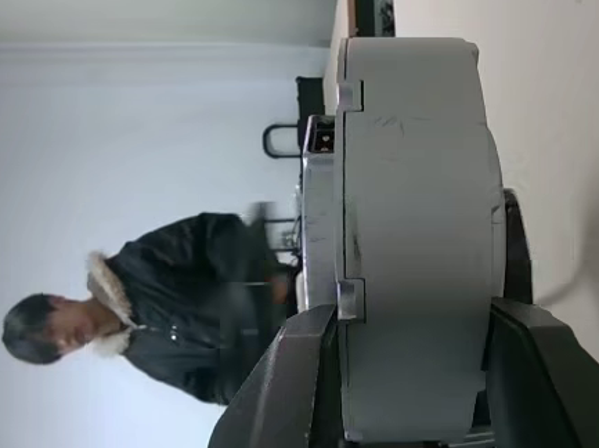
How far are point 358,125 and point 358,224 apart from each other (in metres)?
0.019

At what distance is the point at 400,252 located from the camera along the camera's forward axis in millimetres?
87

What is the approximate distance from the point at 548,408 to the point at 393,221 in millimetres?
37

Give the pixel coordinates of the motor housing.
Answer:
[412,234]

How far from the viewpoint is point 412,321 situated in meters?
0.088

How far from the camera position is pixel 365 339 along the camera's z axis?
0.089 meters

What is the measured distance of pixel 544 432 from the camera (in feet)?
0.215

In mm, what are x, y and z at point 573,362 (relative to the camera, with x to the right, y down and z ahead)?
(37, 19, 69)

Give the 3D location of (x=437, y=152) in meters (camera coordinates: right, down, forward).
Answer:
(0.024, -0.012, 0.093)

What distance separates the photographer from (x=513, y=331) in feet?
0.252

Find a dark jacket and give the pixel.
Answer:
(173, 309)

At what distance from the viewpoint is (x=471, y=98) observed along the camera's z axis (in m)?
0.098

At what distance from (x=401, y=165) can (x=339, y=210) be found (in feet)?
0.045

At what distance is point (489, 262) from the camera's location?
8.6cm

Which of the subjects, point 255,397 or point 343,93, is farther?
point 343,93

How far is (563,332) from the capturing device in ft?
0.245

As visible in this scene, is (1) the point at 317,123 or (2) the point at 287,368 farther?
(1) the point at 317,123
